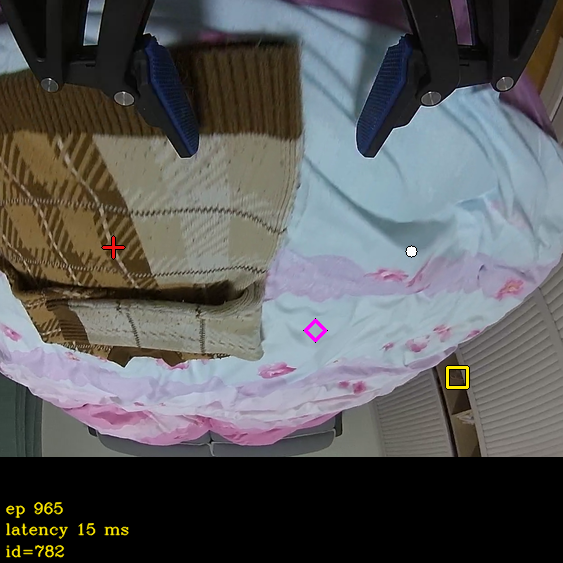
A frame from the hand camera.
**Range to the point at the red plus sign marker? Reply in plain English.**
It's 0.222 meters away.

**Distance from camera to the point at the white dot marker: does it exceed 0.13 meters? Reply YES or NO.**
YES

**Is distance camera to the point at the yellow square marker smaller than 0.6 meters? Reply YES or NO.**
NO

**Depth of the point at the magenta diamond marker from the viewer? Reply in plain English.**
Approximately 0.401 meters.

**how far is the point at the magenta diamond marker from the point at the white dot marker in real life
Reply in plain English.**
roughly 0.228 meters

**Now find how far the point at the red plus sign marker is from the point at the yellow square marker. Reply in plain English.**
It's about 1.950 meters.

